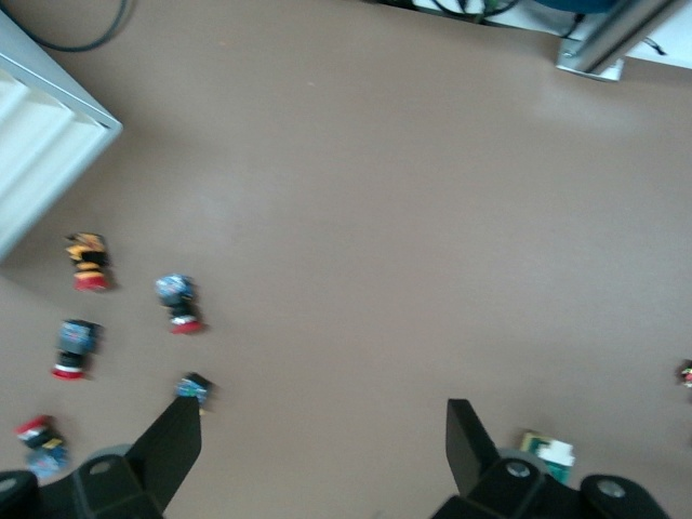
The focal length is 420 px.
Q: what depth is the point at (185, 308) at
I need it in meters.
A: About 0.561m
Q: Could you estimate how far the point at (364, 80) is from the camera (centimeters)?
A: About 57.2cm
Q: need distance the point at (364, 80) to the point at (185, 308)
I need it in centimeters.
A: About 39.4cm
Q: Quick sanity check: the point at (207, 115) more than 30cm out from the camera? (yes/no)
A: Yes
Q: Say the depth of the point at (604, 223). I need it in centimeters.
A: About 55.9cm
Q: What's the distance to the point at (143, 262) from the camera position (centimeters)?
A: About 58.7cm
